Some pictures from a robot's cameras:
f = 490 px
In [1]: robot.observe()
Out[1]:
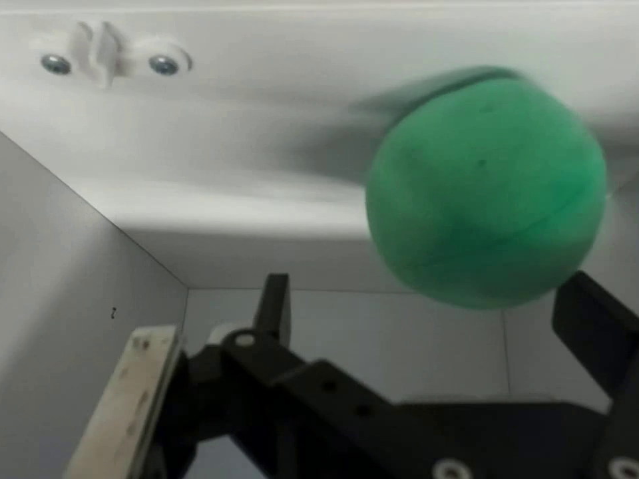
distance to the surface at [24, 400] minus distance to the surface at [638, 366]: 11 centimeters
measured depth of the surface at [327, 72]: 14 centimeters
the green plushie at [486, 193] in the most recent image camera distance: 13 centimeters
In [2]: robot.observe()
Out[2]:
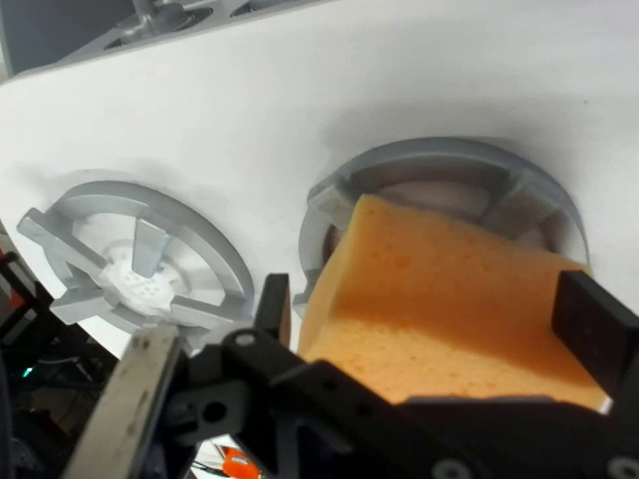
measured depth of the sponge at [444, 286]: 16 centimeters
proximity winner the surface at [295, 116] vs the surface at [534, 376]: the surface at [534, 376]
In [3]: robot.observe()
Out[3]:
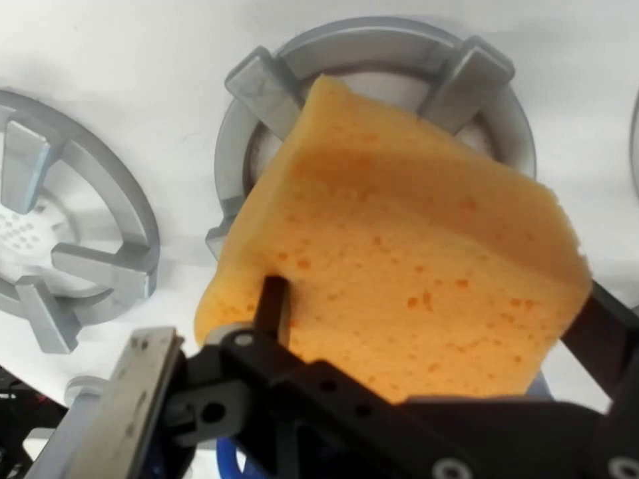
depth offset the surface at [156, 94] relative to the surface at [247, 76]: 4 centimeters
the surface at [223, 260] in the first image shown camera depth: 31 centimeters
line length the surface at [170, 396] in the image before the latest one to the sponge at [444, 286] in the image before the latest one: 9 centimeters
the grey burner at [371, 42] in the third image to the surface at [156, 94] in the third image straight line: 9 centimeters
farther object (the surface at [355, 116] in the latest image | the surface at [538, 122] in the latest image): the surface at [538, 122] in the latest image
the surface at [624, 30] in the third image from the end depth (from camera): 12 centimeters
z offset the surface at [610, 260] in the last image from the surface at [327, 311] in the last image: 6 centimeters
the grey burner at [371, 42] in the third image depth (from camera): 17 centimeters
